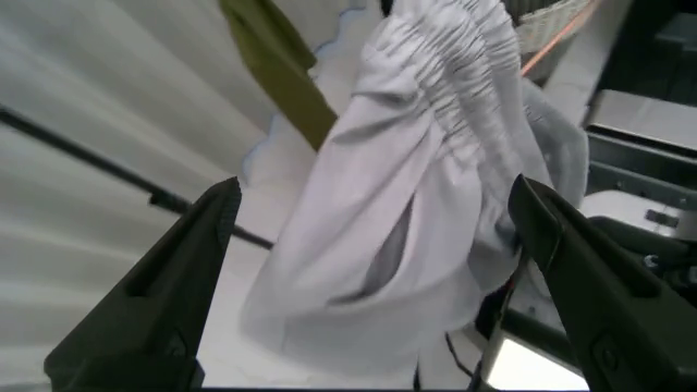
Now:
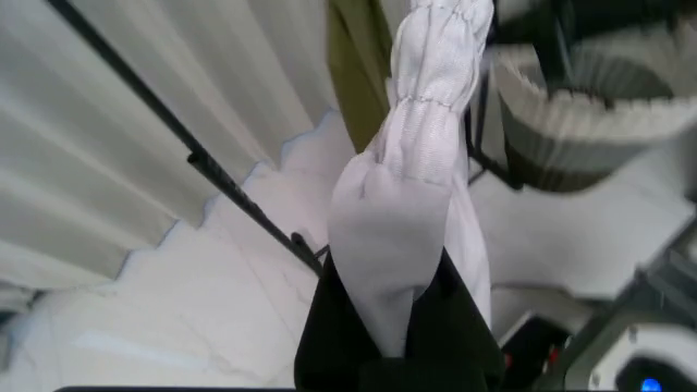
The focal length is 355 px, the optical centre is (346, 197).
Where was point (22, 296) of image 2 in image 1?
out of view
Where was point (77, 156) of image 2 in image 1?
[49, 242]
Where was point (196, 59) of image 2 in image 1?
[128, 110]
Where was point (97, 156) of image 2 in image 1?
[69, 235]
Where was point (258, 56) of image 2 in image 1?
[187, 87]
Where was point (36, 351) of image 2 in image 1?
out of view
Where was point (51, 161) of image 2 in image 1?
[26, 256]
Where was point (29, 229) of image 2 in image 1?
[30, 328]
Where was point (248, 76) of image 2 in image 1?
[185, 109]
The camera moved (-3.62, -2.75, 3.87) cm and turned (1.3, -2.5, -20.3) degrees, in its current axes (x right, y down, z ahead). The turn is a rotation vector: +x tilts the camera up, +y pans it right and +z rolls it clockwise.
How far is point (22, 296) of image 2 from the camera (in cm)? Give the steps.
Same point in image 1: out of view, so can't triangulate
Depth by eye ~ 135.1 cm
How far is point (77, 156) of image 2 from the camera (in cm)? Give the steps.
Same point in image 1: (49, 242)
Lens distortion: small
With the camera's turn undone = (49, 242) rotated by (-1.3, 2.5, 20.3) degrees = (76, 149)
Shift in y = 149 - 156 = -7 px, too small to triangulate
Depth by eye ~ 109.2 cm
